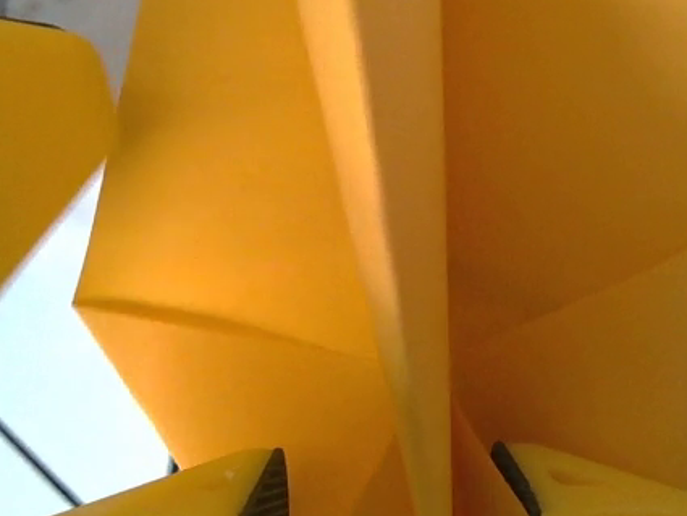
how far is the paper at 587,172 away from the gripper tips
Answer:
about 52 mm
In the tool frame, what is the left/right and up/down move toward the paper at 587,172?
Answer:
27 mm right and 42 mm up
